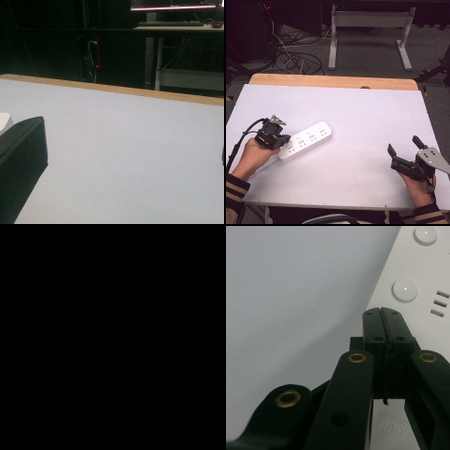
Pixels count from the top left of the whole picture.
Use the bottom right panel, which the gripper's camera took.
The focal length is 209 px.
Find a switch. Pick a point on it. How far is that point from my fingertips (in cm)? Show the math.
Where the fingertips would meet: at (383, 338), depth ≈ 11.2 cm
Switch: at (404, 290), depth ≈ 12.6 cm
Ahead = object depth - fingertip depth = 12.6 - 11.2 = 1.4 cm
Right of the fingertips ≈ 1.4 cm
Down from the fingertips ≈ -2.9 cm
Straight-line distance = sqrt(ahead^2 + right^2 + down^2) = sqrt(1.4^2 + 1.4^2 + (-2.9)^2) = 3.5 cm
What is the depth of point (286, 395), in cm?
6.2
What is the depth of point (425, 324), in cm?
12.2
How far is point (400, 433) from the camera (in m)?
0.089
